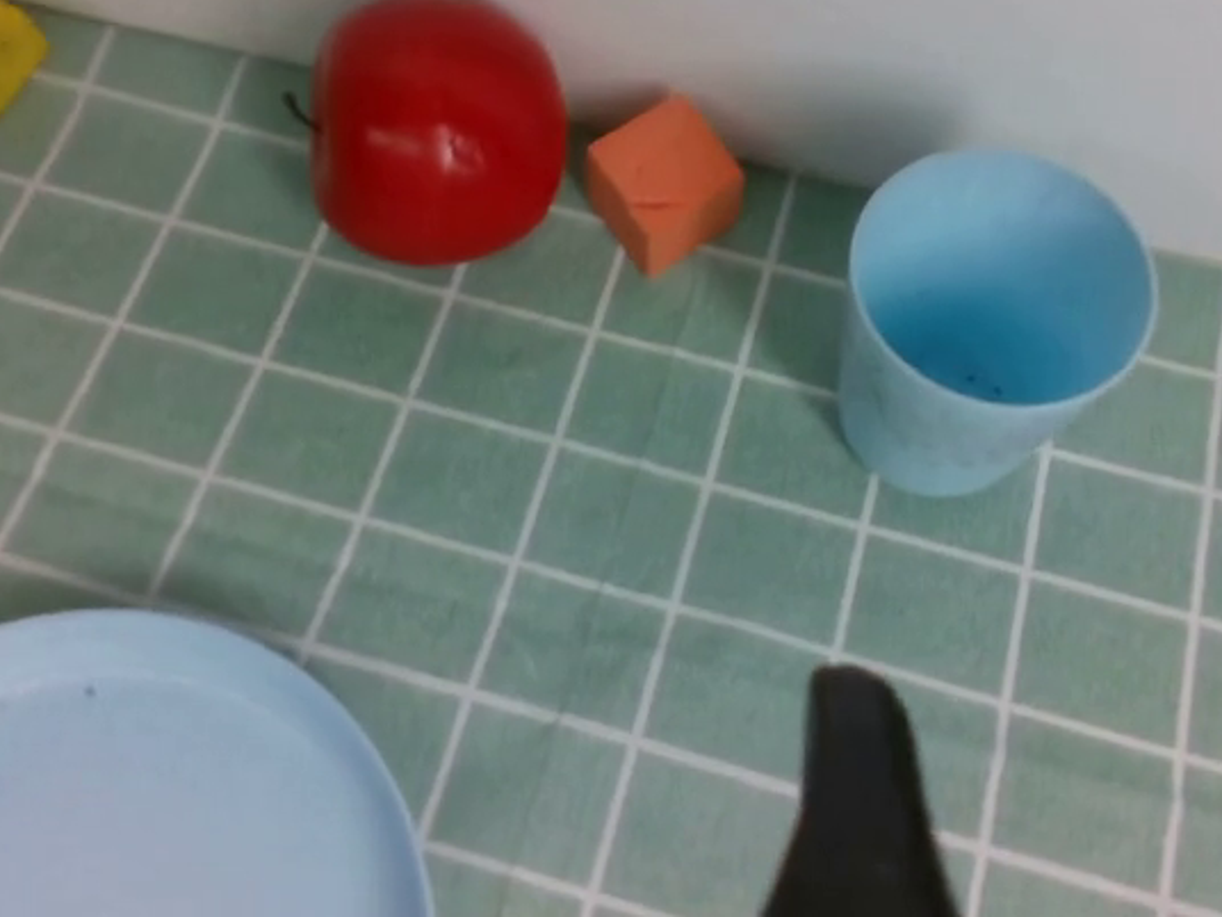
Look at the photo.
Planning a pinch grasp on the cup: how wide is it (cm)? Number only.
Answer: 7.4
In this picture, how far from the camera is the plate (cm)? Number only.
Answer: 39.2
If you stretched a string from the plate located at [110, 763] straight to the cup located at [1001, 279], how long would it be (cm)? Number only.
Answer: 29.3
